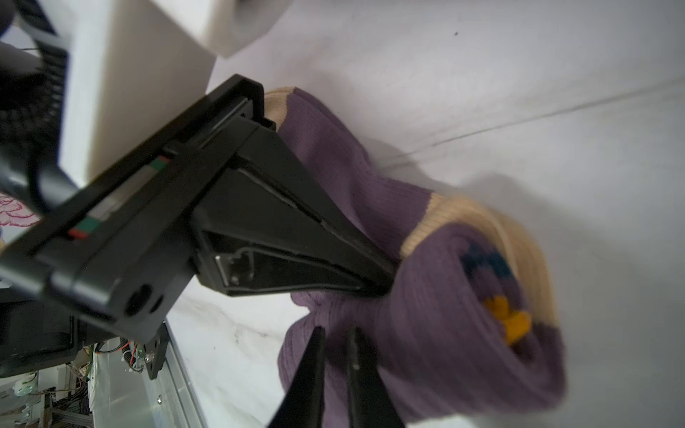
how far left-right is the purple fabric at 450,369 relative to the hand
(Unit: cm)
right by 3.2 centimetres

